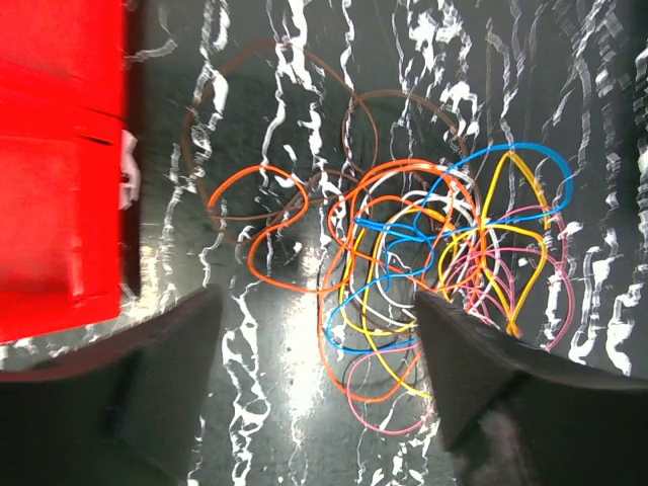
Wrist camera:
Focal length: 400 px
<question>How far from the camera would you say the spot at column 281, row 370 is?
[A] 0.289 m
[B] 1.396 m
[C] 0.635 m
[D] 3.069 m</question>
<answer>[A] 0.289 m</answer>
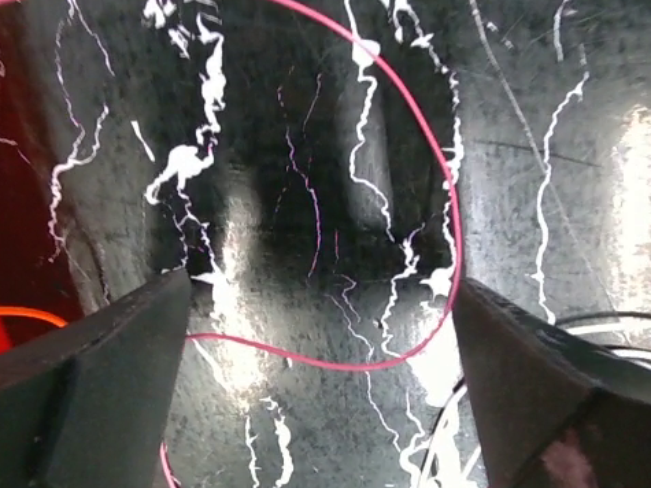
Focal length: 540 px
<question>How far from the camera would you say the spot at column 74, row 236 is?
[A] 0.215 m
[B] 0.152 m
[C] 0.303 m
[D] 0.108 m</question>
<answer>[B] 0.152 m</answer>
